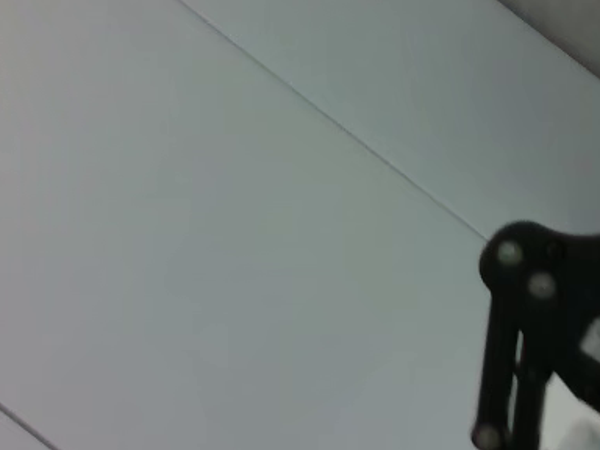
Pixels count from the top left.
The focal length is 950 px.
The actual distance between the spot at pixel (107,222) and the spot at pixel (207,269) is close to 6.5 cm.
The distance from the camera to the spot at pixel (463,77) minus the distance to the spot at pixel (207,269) comes out to 19.9 cm.
The distance separating the spot at pixel (463,77) and the spot at pixel (452,203) is roughly 12.9 cm.
Comparing how far the spot at pixel (500,85) and the spot at pixel (83,160) are from the camera, the nearer is the spot at pixel (83,160).
Between the spot at pixel (414,436) and the spot at pixel (452,203), the one more in the foreground is the spot at pixel (414,436).
